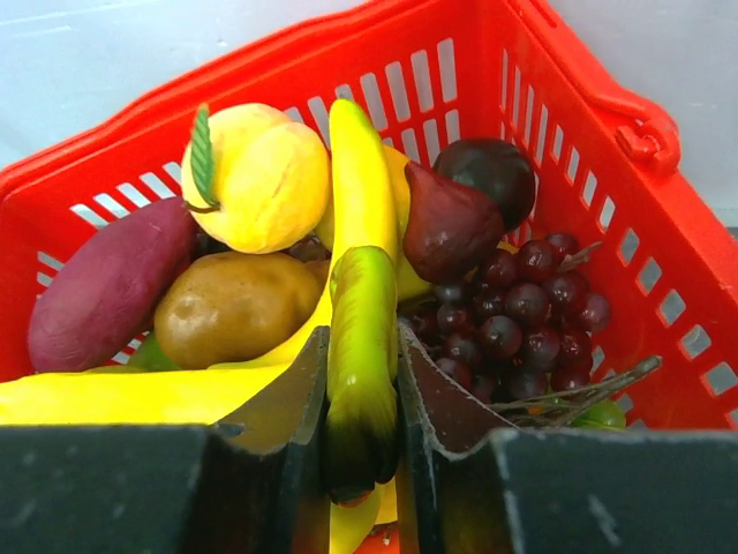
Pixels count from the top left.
- I want to know how far the surface at x=178, y=382 is from the surface at x=331, y=496. In cm, please.
= 11.3
- The surface at x=331, y=496 vs the surface at x=178, y=382, which is nearer the lens?
= surface at x=331, y=496
- Find the distance between the surface at x=250, y=321 and the camera. In cm, please.
= 25.1
- Identify whichever of the surface at x=715, y=283 and the surface at x=21, y=353 lies farther from the camera.
= surface at x=21, y=353
